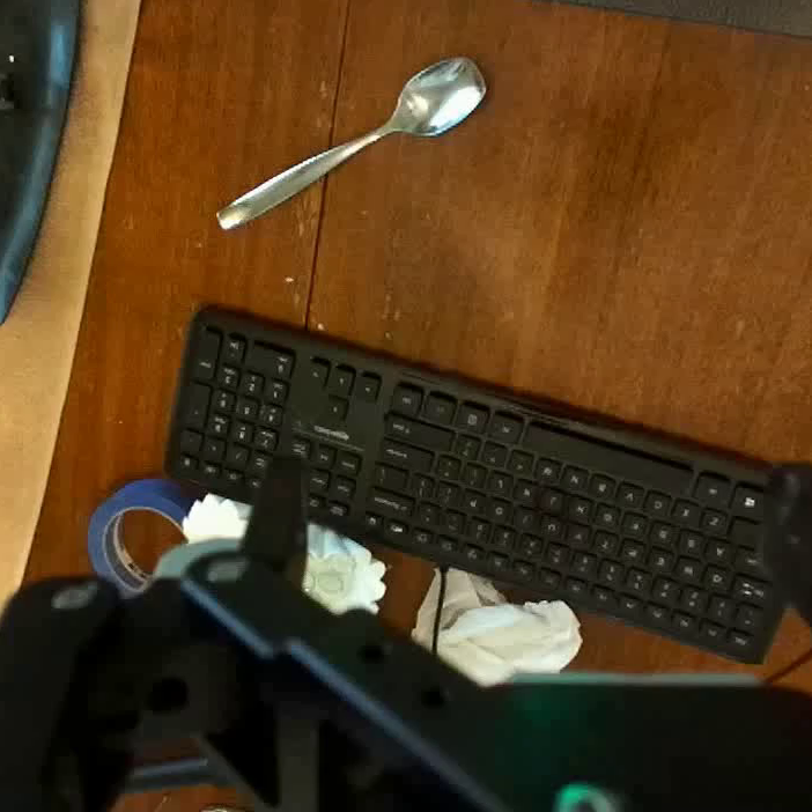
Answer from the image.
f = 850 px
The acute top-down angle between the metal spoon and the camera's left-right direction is 31 deg.
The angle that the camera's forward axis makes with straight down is 21 deg.
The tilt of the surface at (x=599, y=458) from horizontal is 6 deg.
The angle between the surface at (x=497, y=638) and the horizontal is 1 deg.
